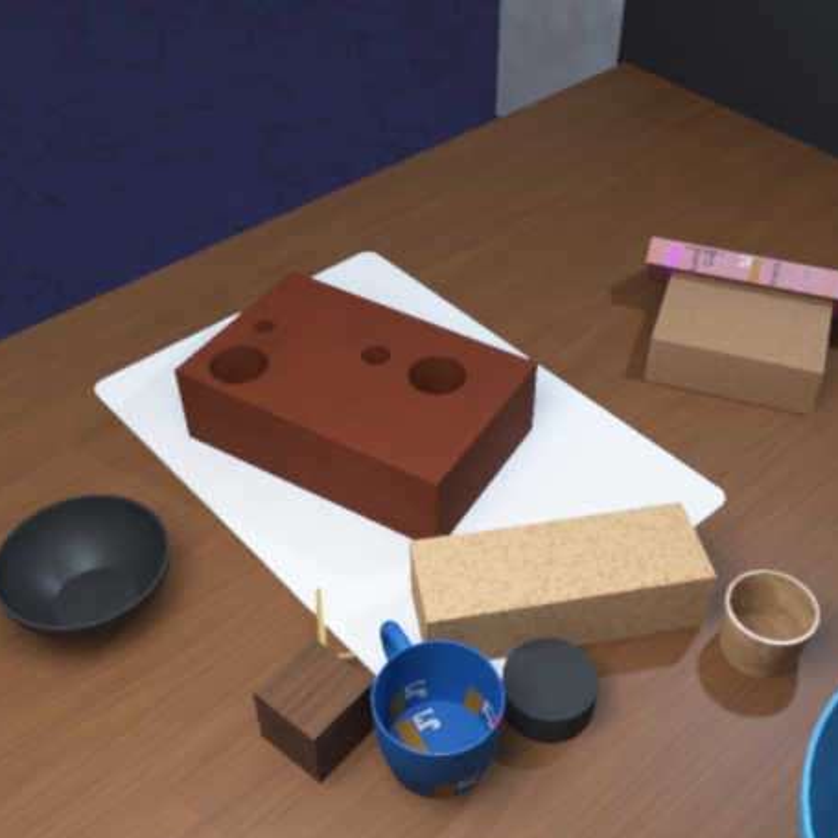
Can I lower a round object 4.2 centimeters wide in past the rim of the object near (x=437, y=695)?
yes

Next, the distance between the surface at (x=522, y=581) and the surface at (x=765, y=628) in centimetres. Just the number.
16.4

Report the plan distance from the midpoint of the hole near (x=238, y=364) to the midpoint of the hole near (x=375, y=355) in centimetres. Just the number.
9.6

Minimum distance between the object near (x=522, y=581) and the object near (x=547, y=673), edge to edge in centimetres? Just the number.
0.5

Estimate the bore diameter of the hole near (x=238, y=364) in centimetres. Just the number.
4.2

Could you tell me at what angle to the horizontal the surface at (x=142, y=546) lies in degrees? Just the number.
55

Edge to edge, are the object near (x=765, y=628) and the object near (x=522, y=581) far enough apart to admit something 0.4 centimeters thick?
yes

